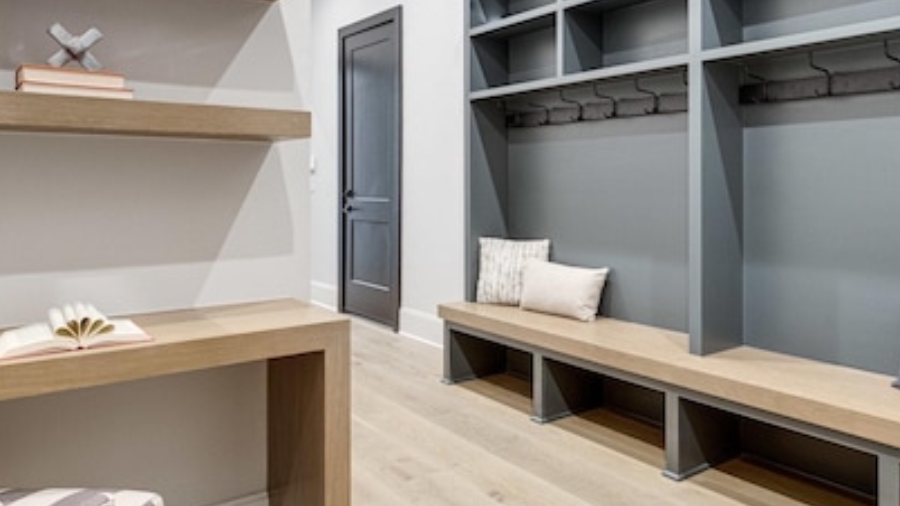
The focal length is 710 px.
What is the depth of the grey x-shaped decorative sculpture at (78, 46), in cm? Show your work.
Opposite edges: (48, 34), (102, 34)
Physical size ≈ 14.0 cm
Size in pixels = 102 − 48 = 54 px
Distance = focal length × physical size / size in pixels = 710 × 14.0 / 54 = 184.1 cm
